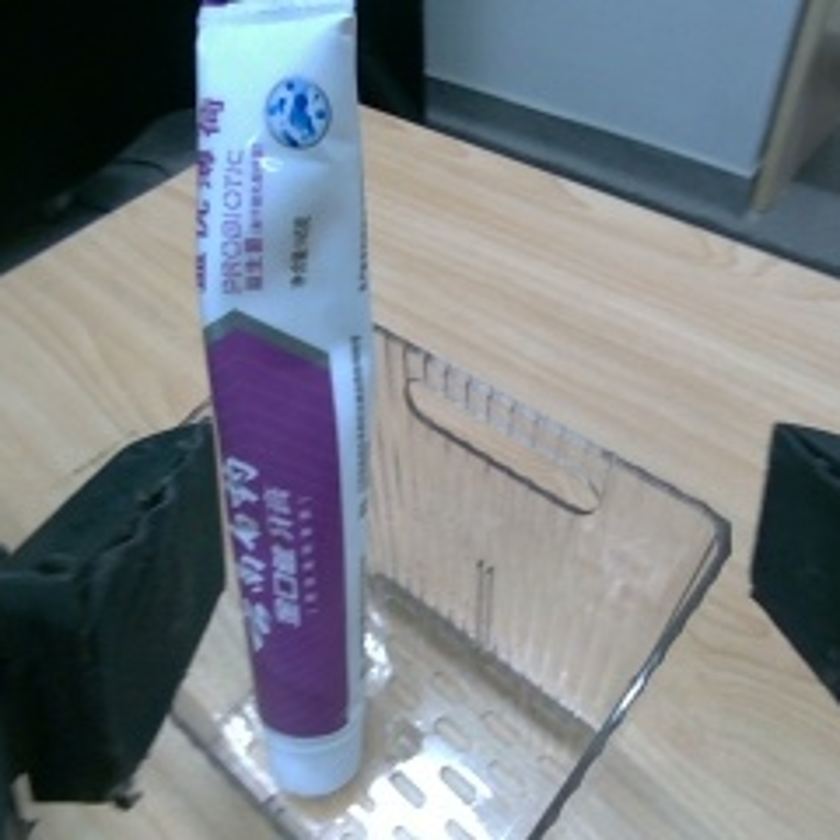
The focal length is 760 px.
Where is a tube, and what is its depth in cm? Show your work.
Location: (281, 435)
Edge pixels: (210, 401), (364, 393)
Span in pixels = √((364 - 210)² + (401 - 393)²) = 154 px
Actual span ≈ 3.4 cm
Depth = focal length · actual span / span in pixels = 760 · 3.4 / 154 = 16.8 cm
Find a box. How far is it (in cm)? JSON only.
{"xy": [561, 579], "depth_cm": 18.6}
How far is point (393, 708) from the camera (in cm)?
23.4
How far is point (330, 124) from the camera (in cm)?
14.2
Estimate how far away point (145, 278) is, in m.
0.387
